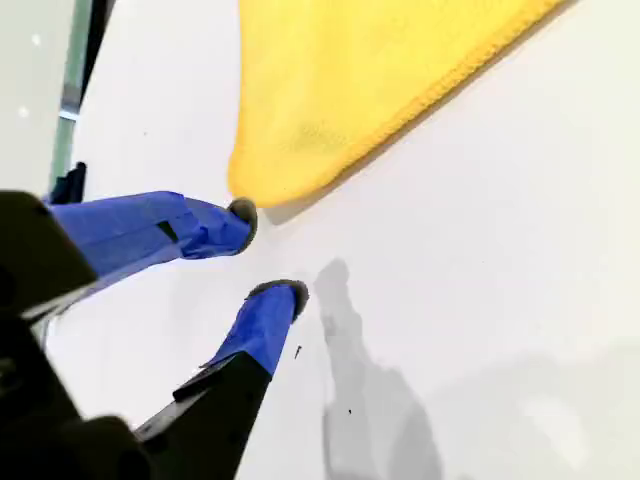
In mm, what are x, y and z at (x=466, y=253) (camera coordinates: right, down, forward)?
(42, 4, 134)

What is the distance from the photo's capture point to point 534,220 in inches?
4.72

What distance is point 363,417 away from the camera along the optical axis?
0.16 m

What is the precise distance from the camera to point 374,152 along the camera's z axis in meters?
0.17

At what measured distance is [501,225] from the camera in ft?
0.42

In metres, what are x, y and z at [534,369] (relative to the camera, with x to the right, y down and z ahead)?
(0.054, 0.033, 0.115)

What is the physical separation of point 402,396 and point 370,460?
0.086 ft

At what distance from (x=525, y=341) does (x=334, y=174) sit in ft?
0.31

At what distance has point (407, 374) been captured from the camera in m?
0.14

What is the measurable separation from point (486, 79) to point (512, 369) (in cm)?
8.4

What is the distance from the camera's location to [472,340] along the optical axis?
129mm

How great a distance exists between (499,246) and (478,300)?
0.02 meters

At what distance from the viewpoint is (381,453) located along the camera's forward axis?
0.15 metres

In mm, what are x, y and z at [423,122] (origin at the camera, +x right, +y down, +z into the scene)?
(34, -39, 153)

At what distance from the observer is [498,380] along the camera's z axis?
12.2 cm

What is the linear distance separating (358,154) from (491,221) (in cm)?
6.1

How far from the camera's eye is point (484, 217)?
131 mm
